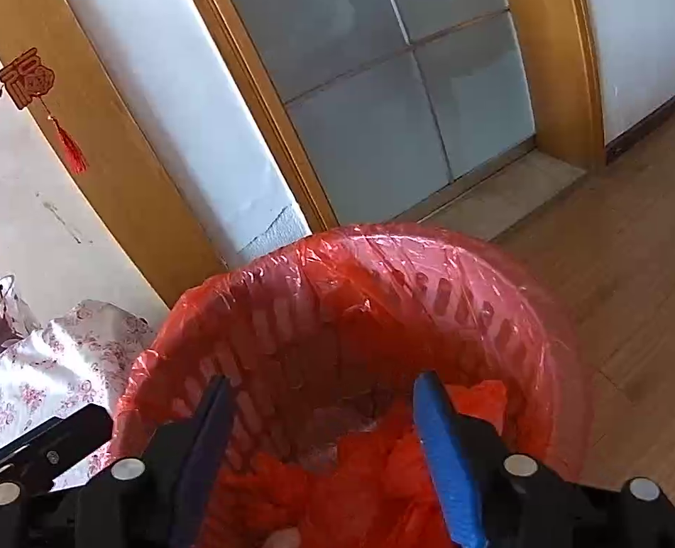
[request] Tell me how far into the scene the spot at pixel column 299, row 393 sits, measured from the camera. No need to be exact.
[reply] approximately 37 cm
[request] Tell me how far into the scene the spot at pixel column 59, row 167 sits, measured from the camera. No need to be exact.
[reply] approximately 69 cm
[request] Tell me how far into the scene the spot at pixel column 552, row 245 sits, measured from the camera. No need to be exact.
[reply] approximately 118 cm
